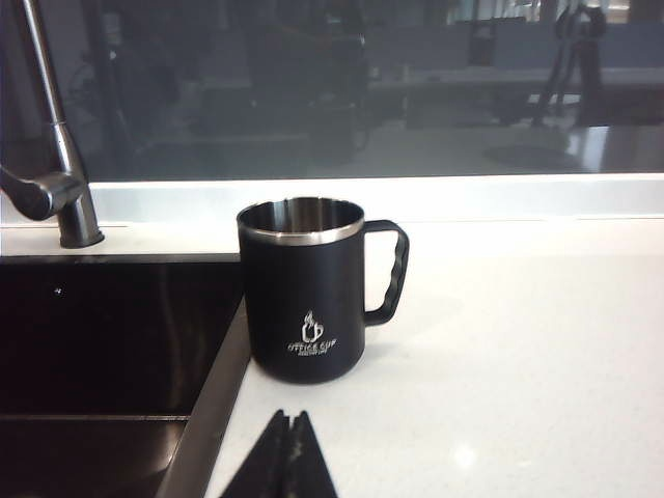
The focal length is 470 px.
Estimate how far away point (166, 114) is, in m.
0.597
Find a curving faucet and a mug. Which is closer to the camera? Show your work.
Curving faucet: pixel (60, 192), depth: about 51.2 cm
Mug: pixel (303, 243), depth: about 27.4 cm
Comparison: 27.4 < 51.2
Closer: mug
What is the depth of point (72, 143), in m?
0.540
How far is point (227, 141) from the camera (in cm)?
61.0
